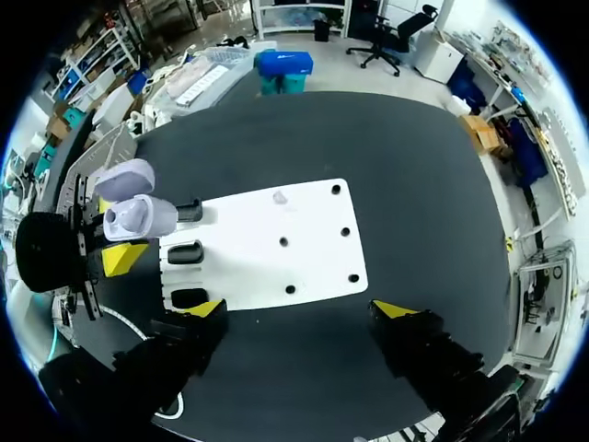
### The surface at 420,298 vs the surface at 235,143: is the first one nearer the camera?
Yes.

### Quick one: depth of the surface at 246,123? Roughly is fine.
31 cm.

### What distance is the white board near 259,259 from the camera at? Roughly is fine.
24 cm.

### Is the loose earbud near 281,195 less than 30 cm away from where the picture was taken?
Yes.

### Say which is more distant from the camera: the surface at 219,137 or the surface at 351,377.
The surface at 219,137.

